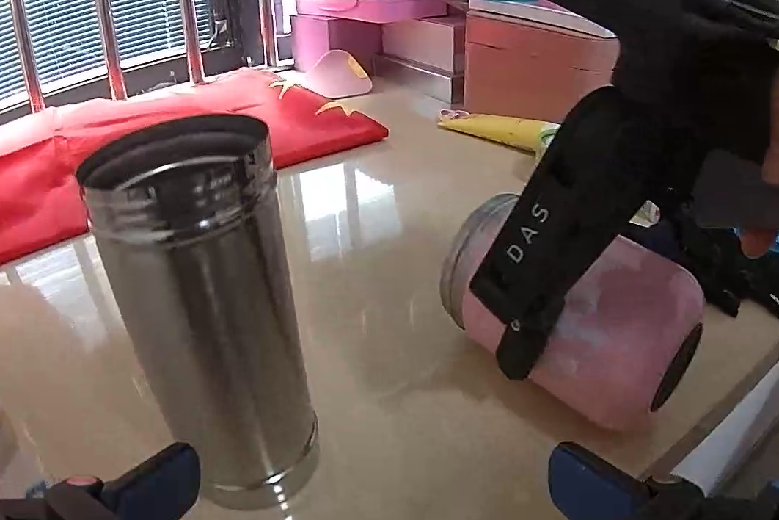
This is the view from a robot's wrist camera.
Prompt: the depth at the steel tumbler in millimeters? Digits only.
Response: 165

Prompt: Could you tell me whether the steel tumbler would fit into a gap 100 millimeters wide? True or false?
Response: true

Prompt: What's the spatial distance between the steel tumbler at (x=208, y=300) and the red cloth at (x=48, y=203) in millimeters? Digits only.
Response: 421

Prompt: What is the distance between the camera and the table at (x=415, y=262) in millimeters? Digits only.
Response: 379

